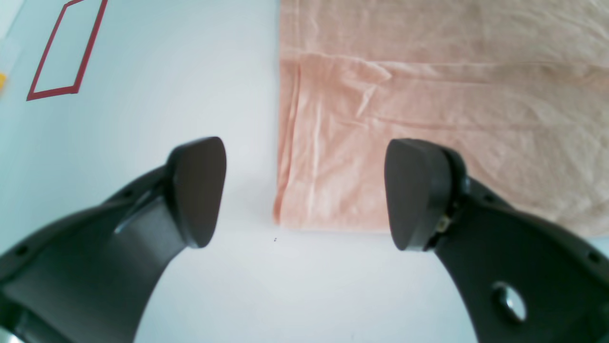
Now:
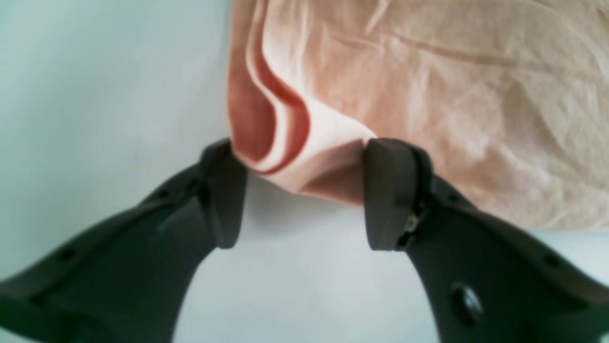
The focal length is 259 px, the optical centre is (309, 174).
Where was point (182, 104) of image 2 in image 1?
[253, 169]
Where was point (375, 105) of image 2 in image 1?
[369, 160]
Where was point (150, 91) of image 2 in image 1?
[235, 163]
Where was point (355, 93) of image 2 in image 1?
[355, 154]
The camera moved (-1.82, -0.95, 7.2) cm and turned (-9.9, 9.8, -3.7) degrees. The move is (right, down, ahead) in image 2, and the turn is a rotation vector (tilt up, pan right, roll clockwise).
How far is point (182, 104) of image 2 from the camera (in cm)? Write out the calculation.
In image 1: (253, 169)
Lens distortion: small
With the camera's turn undone = (253, 169) rotated by (9.9, -9.8, 3.7) degrees = (205, 117)
Parallax in x = 205 - 182 = 23 px
Pixels from centre = 205 - 309 = -104 px
Depth = (focal length * move right - pixels from centre * move ahead) / parallax = (259 * (-1.82) - (-104) * 7.2) / 23 = (-471.38 - (-748.8)) / 23 = 277.42 / 23 = 12.1 cm
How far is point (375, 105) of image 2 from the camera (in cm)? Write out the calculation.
In image 1: (369, 160)
Lens distortion: small
With the camera's turn undone = (369, 160) rotated by (9.9, -9.8, 3.7) degrees = (327, 118)
Parallax in x = 327 - 375 = -48 px
Pixels from centre = 327 - 309 = 18 px
Depth = (focal length * move right - pixels from centre * move ahead) / parallax = (259 * (-1.82) - 18 * 7.2) / (-48) = (-471.38 - 129.6) / (-48) = -600.98 / (-48) = 12.5 cm
